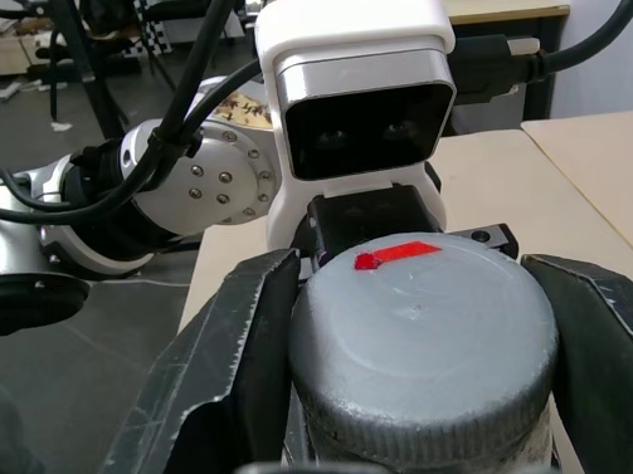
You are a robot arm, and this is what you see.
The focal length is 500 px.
Confirm or deny: the grey lid is wider than 1 inch. yes
